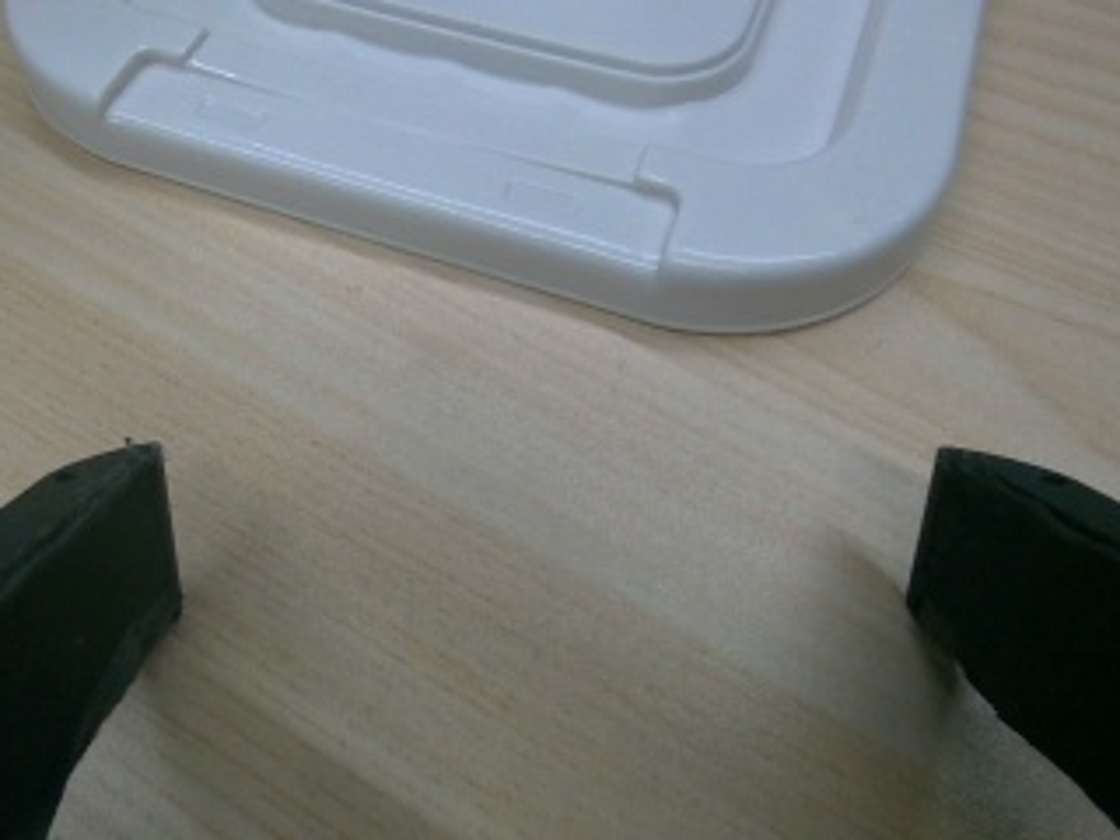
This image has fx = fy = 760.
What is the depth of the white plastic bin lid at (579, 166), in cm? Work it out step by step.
Physical size ≈ 13.1 cm
Opposite edges: (134, 166), (953, 166)
Size in the image = 953 − 134 = 819 px
Depth = focal length × physical size ÷ size in the image = 760 × 13.1 ÷ 819 = 12.2 cm
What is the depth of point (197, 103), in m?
0.124
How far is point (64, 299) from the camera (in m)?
0.118
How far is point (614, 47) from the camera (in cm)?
12.8
